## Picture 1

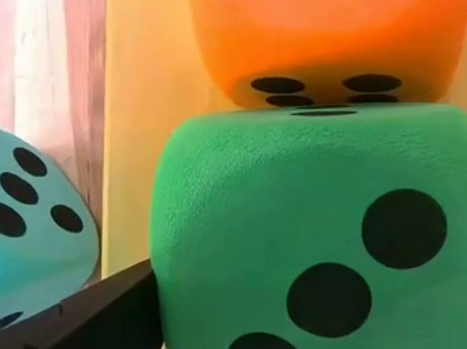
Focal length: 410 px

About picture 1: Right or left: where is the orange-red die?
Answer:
right
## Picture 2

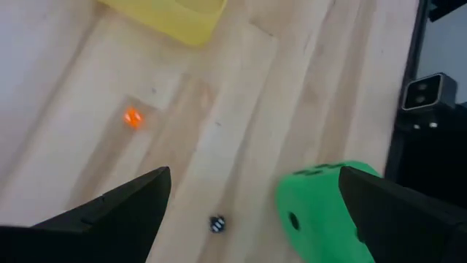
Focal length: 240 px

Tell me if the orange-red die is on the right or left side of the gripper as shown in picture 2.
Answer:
left
